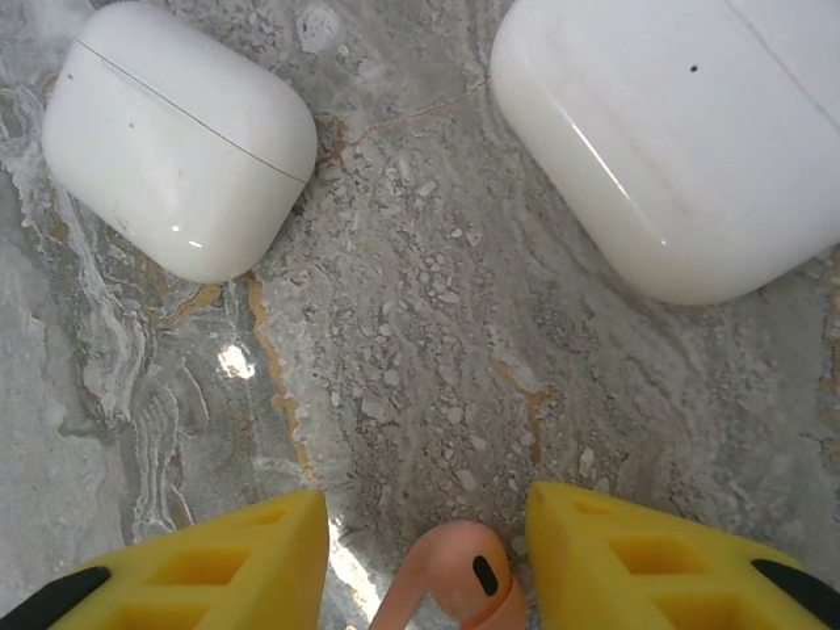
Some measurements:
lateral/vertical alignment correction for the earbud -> 5 millimeters right, 4 millimeters down.
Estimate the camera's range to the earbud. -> Approx. 87 millimeters.
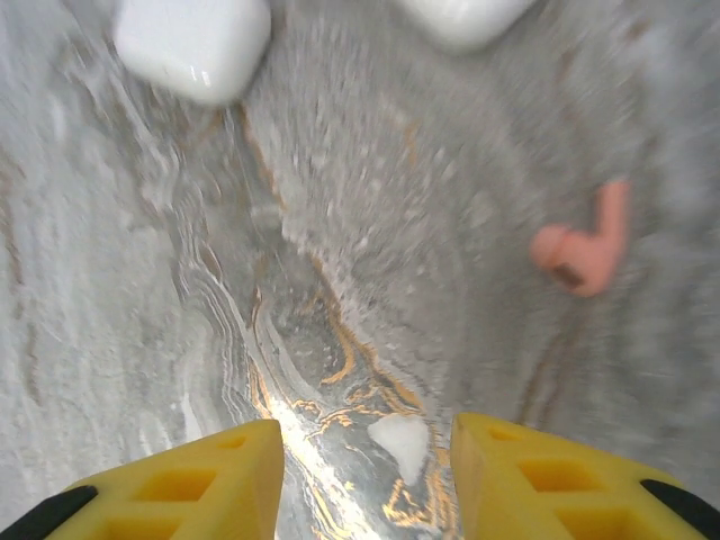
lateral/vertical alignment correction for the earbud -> 59 millimeters right, 24 millimeters up.
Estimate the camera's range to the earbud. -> Approx. 119 millimeters.
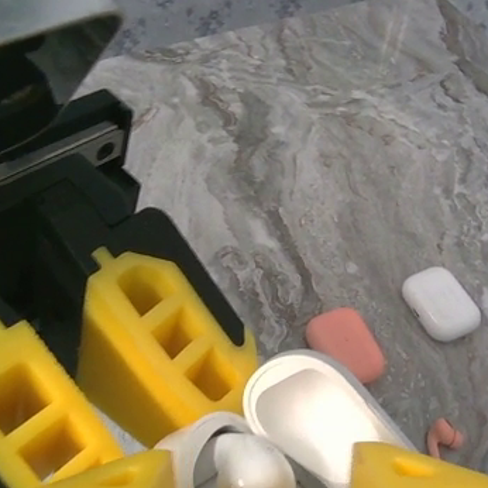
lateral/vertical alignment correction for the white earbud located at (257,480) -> 1 millimeter left, 2 millimeters down.
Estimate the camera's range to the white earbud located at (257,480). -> Approx. 94 millimeters.
